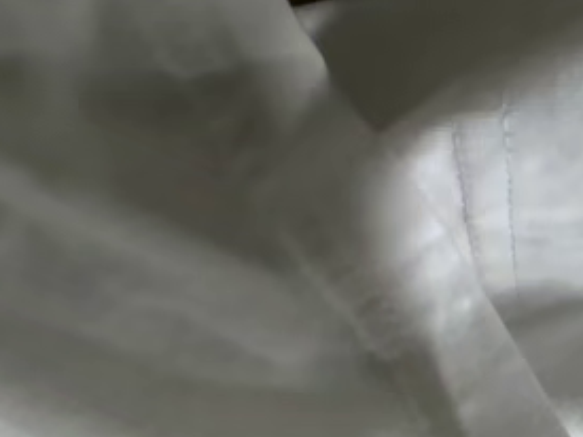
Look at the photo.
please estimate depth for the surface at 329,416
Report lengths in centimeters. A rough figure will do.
15 centimeters
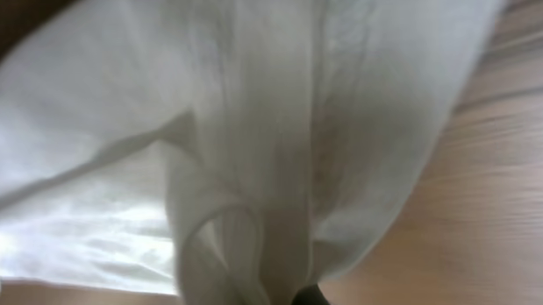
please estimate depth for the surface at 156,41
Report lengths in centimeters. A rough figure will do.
8 centimeters
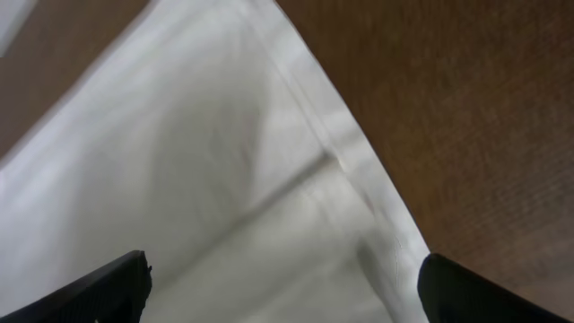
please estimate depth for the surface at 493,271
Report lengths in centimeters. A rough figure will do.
11 centimeters
